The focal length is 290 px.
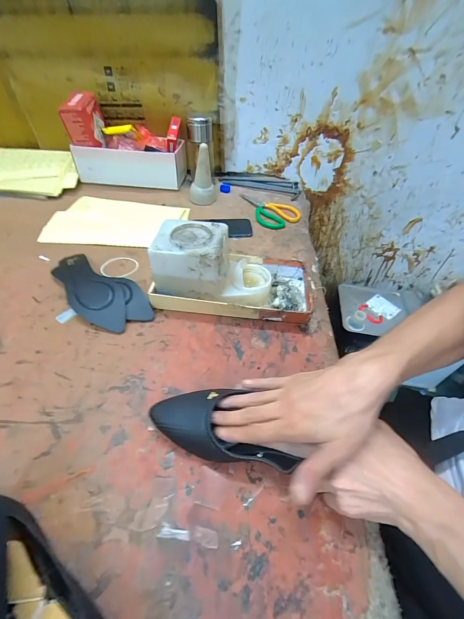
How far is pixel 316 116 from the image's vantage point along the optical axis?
2.605 ft

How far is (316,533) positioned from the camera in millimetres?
302

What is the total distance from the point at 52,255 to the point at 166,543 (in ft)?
1.885

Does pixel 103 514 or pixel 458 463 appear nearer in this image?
pixel 103 514

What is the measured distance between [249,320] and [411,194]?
2.630 ft

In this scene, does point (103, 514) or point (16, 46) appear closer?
point (103, 514)

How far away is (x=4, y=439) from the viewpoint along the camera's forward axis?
1.183 ft

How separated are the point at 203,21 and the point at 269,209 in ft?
1.399

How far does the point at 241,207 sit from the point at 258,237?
0.155 meters

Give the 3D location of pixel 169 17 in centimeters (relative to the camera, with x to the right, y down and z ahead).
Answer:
(-14.0, -65.3, 64.6)

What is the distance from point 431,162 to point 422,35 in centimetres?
31.3

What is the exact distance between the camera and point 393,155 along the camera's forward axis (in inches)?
33.41

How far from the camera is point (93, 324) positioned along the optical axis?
0.482m

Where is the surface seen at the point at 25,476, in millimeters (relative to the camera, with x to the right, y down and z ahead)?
(-238, 193, 333)

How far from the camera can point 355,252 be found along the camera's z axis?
43.30 inches

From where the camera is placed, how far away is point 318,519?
1.018ft

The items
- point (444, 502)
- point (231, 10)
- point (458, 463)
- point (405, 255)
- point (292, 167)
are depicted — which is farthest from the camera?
point (405, 255)

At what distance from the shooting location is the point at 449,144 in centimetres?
82.3

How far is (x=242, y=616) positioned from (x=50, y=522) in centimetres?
21.2

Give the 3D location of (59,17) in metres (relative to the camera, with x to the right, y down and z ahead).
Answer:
(-0.386, -0.653, 0.645)

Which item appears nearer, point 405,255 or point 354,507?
point 354,507

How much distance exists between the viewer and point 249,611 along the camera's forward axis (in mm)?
262

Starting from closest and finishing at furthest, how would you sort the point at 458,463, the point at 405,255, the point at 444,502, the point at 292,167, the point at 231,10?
the point at 444,502, the point at 458,463, the point at 231,10, the point at 292,167, the point at 405,255
